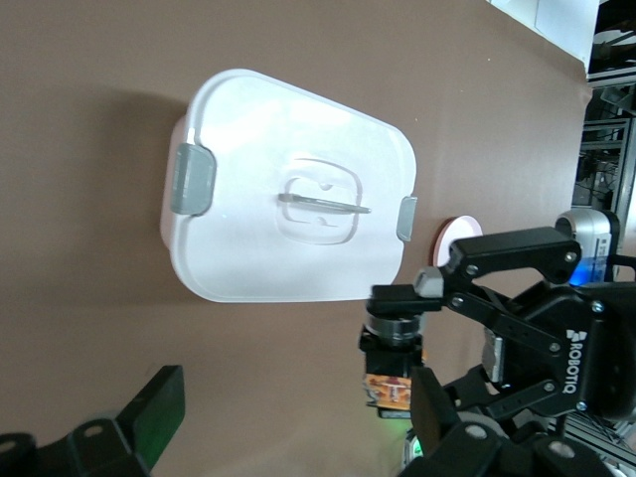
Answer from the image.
| range to the orange switch near (389,381) from gripper tips | 98 mm |
